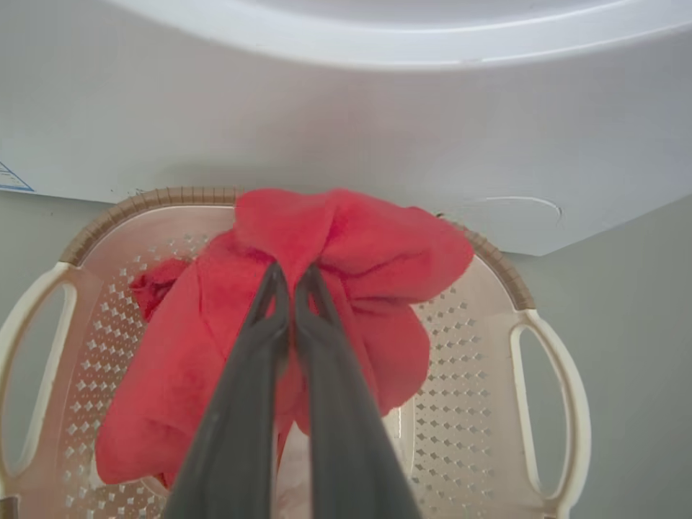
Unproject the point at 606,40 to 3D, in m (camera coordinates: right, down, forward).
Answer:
(0.116, -0.098, 0.165)

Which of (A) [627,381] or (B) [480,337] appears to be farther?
(A) [627,381]

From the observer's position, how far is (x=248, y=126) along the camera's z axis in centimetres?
21.9

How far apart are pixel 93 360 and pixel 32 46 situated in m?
0.193

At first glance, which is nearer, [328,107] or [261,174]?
[328,107]

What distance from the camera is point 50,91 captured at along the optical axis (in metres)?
0.187

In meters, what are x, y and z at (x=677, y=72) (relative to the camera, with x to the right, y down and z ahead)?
(0.159, -0.090, 0.179)

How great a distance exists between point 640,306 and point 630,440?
15.9cm

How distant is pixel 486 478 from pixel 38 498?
26.8 cm

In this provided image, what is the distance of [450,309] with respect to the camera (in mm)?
300

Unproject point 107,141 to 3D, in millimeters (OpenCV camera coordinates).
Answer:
(-170, -85, 232)

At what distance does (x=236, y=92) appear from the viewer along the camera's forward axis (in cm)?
19.2

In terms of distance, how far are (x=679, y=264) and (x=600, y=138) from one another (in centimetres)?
40.2

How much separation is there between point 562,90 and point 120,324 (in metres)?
0.322

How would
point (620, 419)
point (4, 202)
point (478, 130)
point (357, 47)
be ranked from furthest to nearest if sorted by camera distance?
point (620, 419)
point (4, 202)
point (478, 130)
point (357, 47)

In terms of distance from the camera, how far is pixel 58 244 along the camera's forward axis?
1.064 feet

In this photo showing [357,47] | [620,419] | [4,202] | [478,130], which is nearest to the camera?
[357,47]

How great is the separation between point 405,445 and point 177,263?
25.6cm

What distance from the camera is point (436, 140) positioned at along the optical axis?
231 mm

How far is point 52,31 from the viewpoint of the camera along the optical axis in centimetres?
15.1

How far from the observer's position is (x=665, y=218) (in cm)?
52.9

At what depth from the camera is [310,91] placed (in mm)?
192
